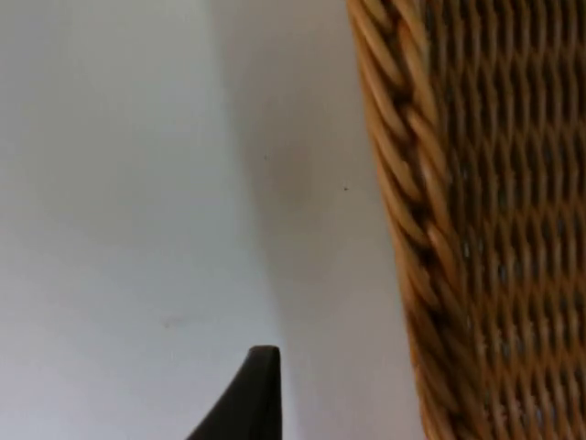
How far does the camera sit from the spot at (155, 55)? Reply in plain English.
Its depth is about 18.0 cm.
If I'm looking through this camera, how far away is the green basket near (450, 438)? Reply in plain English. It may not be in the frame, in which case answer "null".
null
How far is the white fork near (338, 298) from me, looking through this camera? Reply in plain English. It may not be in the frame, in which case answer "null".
null
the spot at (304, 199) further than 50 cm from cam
No.
